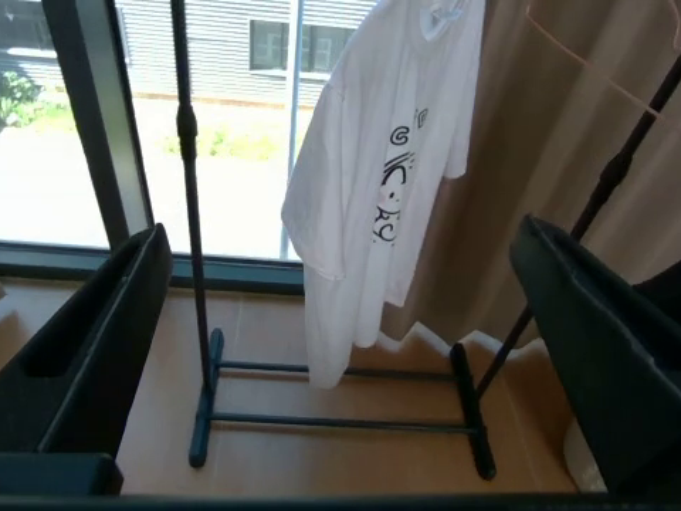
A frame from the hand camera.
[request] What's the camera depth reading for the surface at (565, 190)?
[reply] approximately 1.11 meters
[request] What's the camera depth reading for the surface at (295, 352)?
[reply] approximately 1.43 meters
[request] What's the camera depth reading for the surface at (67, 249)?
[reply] approximately 1.59 meters
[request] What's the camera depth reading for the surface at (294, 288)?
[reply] approximately 1.60 meters
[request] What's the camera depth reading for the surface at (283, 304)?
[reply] approximately 1.58 meters
